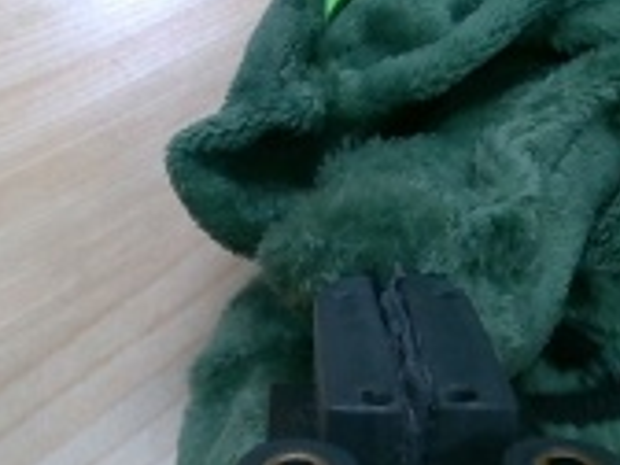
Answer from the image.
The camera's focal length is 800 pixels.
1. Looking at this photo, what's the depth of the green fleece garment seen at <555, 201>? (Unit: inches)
Estimated at 5 in.
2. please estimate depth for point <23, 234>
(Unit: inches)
Close to 8 in.
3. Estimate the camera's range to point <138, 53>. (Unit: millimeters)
I'd estimate 259 mm.
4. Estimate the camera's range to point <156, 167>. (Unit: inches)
Point <156, 167> sits about 9 in away.
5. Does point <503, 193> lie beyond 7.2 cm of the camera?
yes
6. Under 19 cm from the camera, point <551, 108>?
yes
